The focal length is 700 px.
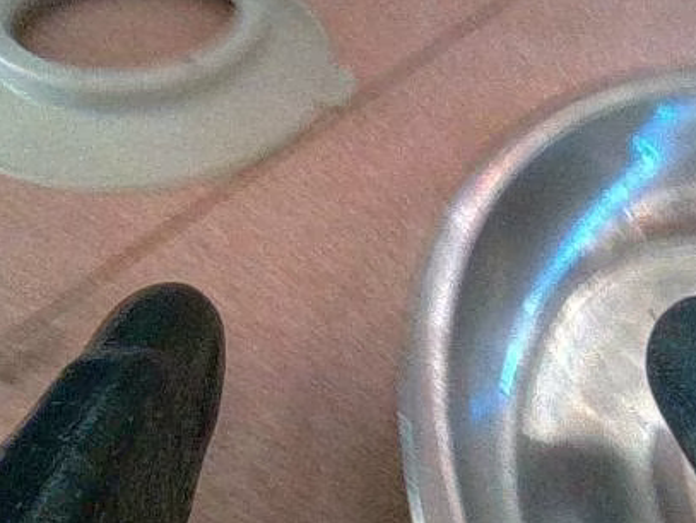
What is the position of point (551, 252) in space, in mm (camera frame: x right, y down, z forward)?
(41, -2, 137)

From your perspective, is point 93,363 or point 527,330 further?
point 527,330

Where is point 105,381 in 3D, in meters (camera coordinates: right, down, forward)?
(-0.025, 0.012, 0.072)

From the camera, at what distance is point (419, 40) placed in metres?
0.186

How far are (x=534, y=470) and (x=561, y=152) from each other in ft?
0.218

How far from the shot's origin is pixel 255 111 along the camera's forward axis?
0.521ft

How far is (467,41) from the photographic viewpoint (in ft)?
0.613

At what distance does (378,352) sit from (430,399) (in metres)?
0.015

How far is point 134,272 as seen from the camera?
134mm

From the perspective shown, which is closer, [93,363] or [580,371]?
[93,363]

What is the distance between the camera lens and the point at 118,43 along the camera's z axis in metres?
0.172

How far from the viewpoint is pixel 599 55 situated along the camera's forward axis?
0.618 feet

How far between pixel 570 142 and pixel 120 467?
112 millimetres

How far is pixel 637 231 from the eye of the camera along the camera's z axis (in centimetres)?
14.6

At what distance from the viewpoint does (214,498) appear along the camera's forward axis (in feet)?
0.349

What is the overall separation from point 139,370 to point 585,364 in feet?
0.276

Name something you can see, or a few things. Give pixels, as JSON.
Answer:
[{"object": "white ring", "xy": [127, 45]}]

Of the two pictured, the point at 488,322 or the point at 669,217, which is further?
the point at 669,217
